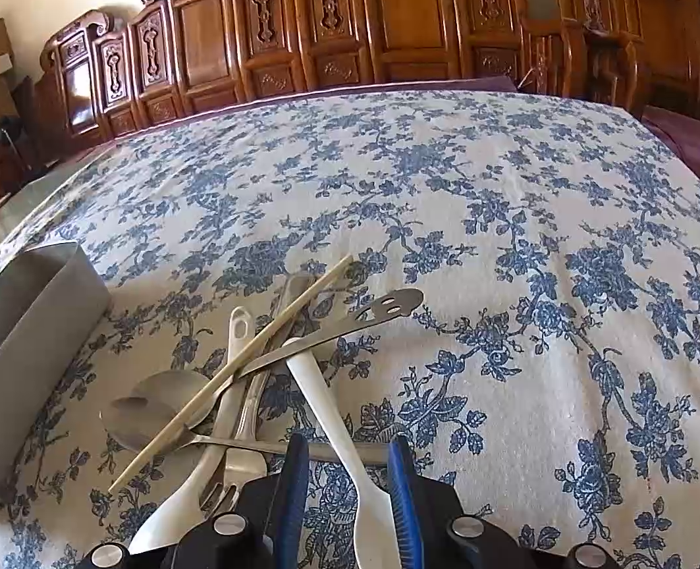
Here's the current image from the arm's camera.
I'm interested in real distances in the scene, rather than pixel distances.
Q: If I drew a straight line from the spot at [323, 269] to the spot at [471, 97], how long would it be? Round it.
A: 44 centimetres.
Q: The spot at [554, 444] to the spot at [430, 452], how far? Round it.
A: 5 centimetres.
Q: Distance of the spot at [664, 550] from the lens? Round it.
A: 10 centimetres.
